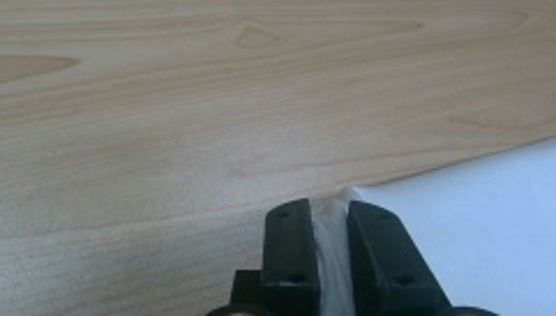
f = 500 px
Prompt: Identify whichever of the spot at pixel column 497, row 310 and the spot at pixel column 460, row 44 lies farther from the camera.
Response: The spot at pixel column 460, row 44

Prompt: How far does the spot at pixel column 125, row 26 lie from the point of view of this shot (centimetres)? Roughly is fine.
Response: ~19 centimeters

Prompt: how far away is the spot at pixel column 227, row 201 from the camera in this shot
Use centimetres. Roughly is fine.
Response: ~16 centimeters

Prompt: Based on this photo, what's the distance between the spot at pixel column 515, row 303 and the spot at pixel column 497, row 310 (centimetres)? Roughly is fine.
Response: ~1 centimeter

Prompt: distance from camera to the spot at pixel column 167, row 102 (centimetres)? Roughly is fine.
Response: ~18 centimeters

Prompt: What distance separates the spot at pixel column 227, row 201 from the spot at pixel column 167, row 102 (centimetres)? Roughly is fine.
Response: ~4 centimeters

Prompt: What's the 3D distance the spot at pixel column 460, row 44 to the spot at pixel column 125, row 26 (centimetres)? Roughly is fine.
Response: ~17 centimeters

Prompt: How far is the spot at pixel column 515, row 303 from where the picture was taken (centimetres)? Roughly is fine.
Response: ~17 centimeters

